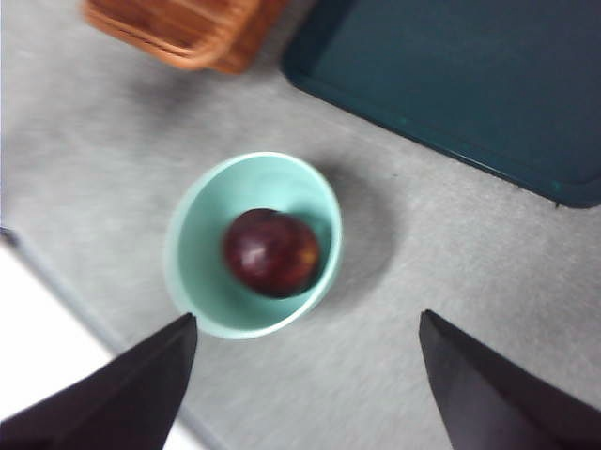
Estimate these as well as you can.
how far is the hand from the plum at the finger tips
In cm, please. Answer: about 13.9 cm
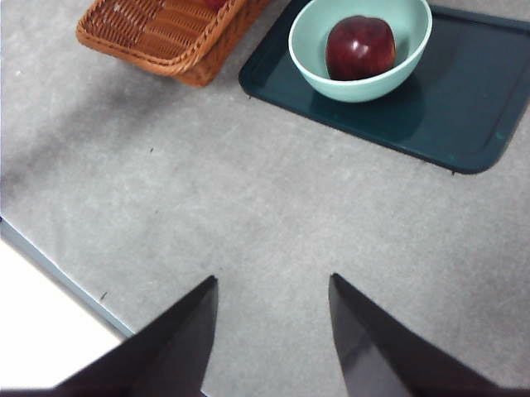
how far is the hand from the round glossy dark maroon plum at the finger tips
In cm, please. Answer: about 25.7 cm
